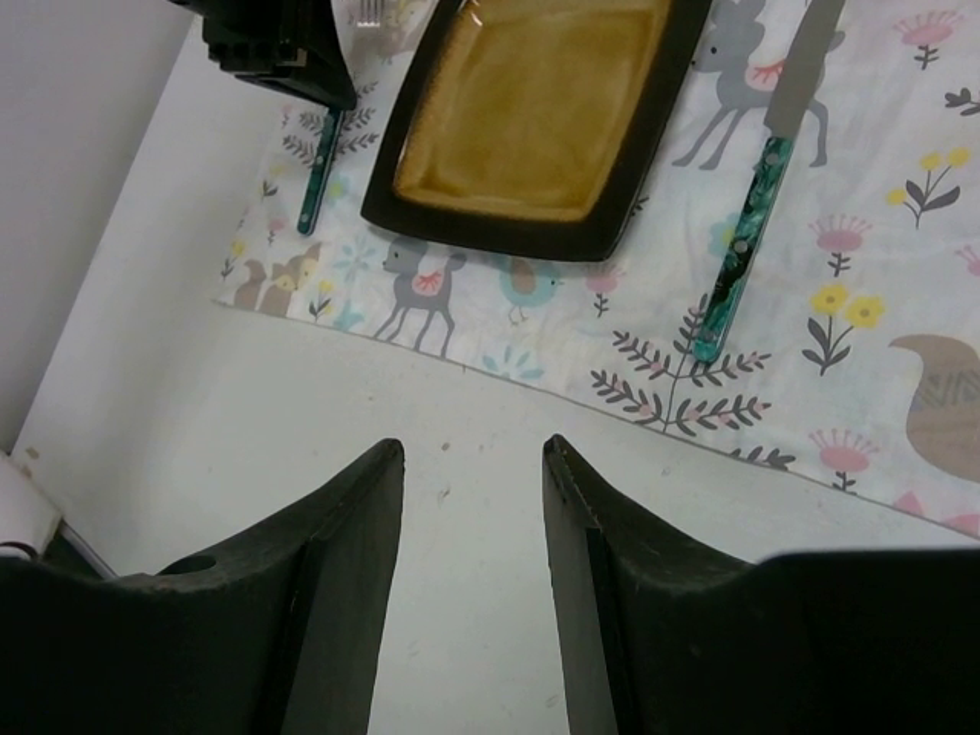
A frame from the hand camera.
> In the direction the gripper is pointing, how far off is the knife located at (793, 92)?
21.0 cm.
> how much do we shift the wrist sideways to center the fingers on the knife located at (793, 92)
15.3 cm to the right.
> What forward advance puts the fingertips level with the plate located at (536, 103)?
28.4 cm.
